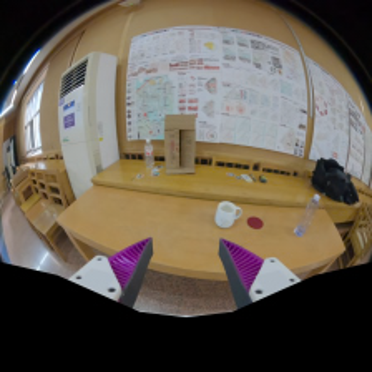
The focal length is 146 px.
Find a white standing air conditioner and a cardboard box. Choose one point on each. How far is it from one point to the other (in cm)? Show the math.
White standing air conditioner: at (83, 113), depth ≈ 78.0 cm
Cardboard box: at (180, 145), depth ≈ 104.9 cm
Difference across the image ≈ 76.6 cm
Depth difference = 104.9 − 78.0 = 26.9 cm
Straight-line distance = √(difference across the image² + depth difference²) = √(76.6² + 26.9²) = 81.2 cm
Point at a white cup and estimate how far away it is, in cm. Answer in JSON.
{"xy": [226, 215], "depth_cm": 58.6}
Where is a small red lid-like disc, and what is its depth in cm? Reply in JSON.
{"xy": [256, 219], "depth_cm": 67.4}
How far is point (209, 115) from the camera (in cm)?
103.9
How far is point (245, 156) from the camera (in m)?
1.152
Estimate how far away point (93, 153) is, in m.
0.955
